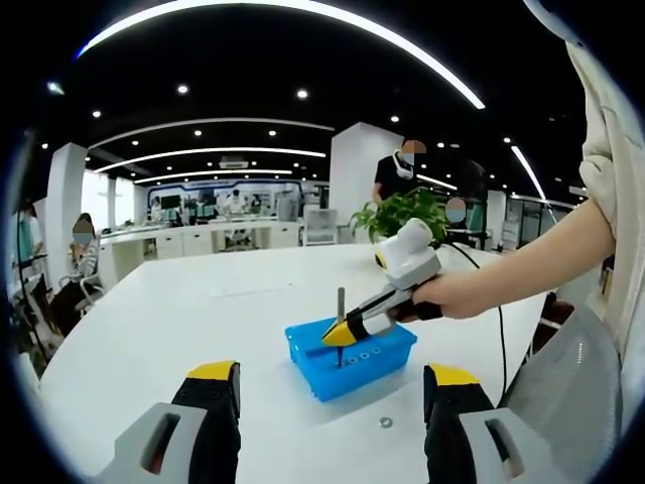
Let me know how far beyond the blue container at pixel (314, 379) point (362, 250) sits along the viewing direction. (in centimeters) No need to be exact. Reply in plain English.
In this image, point (362, 250) is behind the blue container at pixel (314, 379) by roughly 98 cm.

